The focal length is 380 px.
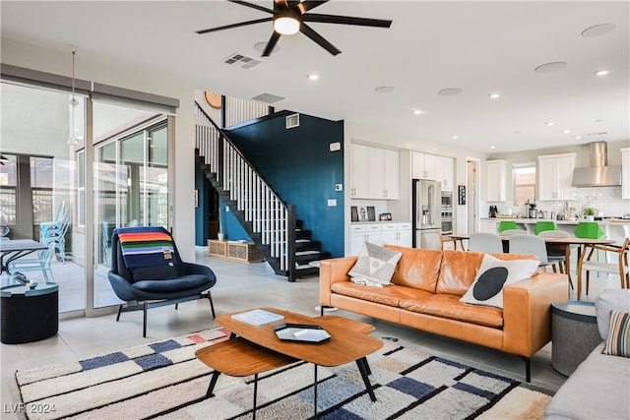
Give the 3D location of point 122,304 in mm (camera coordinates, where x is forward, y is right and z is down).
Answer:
(4293, -2178, 1070)

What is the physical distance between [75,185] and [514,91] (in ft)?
18.6

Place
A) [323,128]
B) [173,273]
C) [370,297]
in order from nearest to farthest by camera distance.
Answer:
1. [370,297]
2. [173,273]
3. [323,128]

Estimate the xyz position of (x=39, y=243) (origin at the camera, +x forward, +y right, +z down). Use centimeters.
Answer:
(402, -291, 35)

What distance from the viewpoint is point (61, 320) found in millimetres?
3955

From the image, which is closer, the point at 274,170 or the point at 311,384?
the point at 311,384

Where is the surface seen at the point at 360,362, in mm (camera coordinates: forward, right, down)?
(2191, 264, 882)

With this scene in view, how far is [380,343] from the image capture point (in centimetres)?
219

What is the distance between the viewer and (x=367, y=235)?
23.5 feet

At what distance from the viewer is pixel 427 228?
835 cm

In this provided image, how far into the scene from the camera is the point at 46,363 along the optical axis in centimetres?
284

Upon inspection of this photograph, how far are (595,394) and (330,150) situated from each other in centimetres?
581

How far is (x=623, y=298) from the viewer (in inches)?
86.7

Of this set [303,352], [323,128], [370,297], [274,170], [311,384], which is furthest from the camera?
[274,170]

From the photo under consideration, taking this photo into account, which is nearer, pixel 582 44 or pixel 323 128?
pixel 582 44

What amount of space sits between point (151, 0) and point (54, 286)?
2.64 m

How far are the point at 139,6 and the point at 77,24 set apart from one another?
76 centimetres

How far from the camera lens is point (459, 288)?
340cm

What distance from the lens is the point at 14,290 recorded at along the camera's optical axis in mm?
3324

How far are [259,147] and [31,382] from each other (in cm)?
672

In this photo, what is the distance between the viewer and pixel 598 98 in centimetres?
543

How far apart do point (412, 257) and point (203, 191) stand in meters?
8.07

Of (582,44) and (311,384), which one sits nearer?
(311,384)
